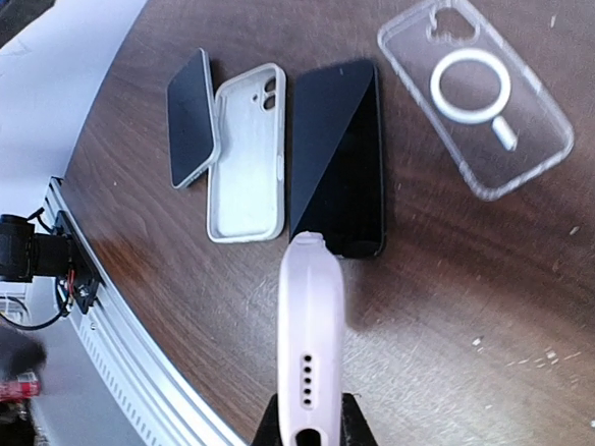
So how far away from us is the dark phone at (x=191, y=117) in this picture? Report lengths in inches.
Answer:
Approximately 12.5 in.
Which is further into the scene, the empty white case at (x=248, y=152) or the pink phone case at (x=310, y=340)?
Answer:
The empty white case is further.
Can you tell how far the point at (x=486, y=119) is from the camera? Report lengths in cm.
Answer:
19.3 cm, roughly.
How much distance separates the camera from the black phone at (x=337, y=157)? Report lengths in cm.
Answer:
That's 23.9 cm.
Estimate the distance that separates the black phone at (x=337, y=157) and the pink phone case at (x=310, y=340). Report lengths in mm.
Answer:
~193 mm
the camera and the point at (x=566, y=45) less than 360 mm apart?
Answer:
yes
